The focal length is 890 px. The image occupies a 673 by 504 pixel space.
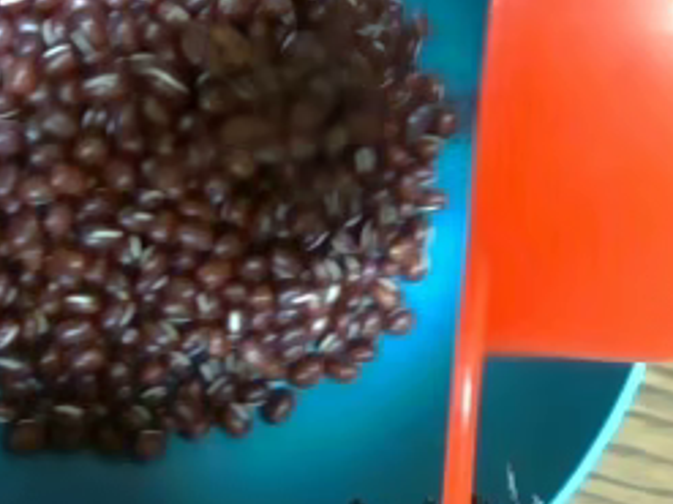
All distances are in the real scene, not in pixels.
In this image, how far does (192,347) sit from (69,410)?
0.083 feet

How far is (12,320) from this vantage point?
175 millimetres

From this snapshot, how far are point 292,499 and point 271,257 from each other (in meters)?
0.048

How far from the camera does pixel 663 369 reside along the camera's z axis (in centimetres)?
26.4

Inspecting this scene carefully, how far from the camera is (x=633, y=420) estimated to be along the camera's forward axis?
26.3cm

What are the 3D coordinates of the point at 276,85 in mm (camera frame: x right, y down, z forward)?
(-11, -33, 181)

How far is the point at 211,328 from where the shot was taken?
183 mm

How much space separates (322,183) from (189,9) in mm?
43

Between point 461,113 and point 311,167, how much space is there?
36 millimetres

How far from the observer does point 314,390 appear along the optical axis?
0.191 meters

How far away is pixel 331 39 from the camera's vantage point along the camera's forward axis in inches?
7.23

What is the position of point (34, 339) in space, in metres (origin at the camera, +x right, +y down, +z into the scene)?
(-0.056, 0.016, 0.176)

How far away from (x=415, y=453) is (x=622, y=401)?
4.7 cm

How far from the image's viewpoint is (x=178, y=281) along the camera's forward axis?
0.180 meters

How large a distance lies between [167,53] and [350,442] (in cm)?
8.6

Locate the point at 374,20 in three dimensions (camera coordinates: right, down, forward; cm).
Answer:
(0.9, -4.9, 18.6)

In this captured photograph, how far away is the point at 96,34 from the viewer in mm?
172

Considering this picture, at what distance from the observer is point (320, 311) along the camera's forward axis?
0.617ft
